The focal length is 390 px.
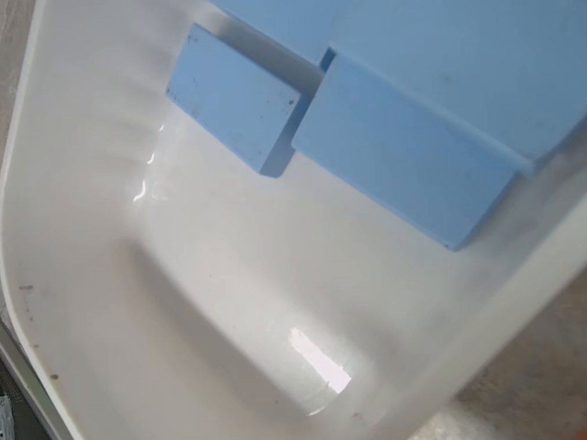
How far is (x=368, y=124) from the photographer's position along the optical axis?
12.8cm

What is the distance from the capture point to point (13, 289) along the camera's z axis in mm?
151

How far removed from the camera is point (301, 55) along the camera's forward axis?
0.444ft

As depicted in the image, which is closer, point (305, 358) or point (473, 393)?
point (473, 393)

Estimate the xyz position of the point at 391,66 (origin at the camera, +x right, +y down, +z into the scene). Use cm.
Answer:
(2.4, -3.7, 11.8)

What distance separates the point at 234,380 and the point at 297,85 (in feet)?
0.38

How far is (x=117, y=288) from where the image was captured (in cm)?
17.8

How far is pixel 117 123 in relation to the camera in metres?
0.17

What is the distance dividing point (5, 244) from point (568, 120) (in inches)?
7.54

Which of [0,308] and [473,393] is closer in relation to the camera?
[473,393]

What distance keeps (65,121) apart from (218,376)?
4.82 inches

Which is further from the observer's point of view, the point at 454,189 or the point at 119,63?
the point at 119,63

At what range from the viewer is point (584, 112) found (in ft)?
0.32

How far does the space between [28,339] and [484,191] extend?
0.545 ft

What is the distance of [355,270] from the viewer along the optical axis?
148mm

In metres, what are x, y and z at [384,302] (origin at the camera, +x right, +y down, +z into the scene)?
(0.030, 0.028, 0.143)

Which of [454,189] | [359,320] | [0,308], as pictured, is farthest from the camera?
[0,308]

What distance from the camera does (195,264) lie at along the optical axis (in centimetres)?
18.1

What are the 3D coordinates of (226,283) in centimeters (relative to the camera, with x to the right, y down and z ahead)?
(-3.1, 2.7, 17.3)

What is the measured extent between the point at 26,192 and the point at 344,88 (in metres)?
0.13

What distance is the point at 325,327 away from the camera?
0.500 feet

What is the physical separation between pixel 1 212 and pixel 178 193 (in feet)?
0.26

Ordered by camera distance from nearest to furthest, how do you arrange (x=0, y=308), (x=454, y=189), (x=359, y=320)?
(x=454, y=189), (x=359, y=320), (x=0, y=308)
